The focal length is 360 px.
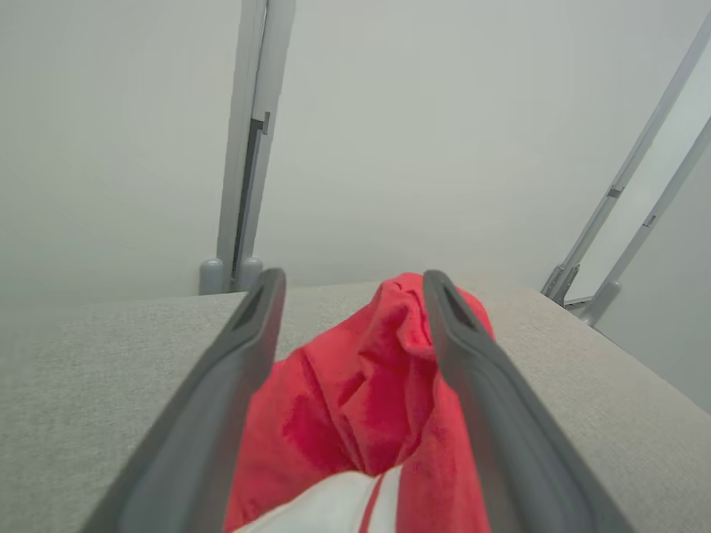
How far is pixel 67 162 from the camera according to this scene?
1.501ft

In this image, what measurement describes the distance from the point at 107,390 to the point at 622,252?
1.41 m

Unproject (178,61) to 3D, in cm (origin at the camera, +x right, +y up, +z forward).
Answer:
(-22.7, 26.3, 45.4)

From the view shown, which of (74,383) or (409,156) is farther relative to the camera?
(409,156)

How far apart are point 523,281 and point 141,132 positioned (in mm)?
1052

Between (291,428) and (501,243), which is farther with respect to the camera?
(501,243)

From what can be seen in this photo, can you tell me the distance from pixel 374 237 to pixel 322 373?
58.6 cm

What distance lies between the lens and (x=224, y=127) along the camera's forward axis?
1.713 feet

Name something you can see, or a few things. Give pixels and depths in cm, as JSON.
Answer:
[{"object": "red garment", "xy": [351, 400], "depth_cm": 16.5}]

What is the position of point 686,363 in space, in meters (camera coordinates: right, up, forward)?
(0.916, -0.271, 0.953)

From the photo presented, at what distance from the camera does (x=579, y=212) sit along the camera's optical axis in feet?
3.42

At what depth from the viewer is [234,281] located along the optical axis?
673 millimetres

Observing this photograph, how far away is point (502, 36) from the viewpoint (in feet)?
2.07

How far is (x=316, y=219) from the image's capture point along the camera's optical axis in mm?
672

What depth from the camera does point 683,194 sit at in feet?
3.28

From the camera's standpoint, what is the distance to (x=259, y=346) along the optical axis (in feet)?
0.26

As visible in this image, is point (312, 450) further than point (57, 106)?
No

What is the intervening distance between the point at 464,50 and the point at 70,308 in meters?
0.68
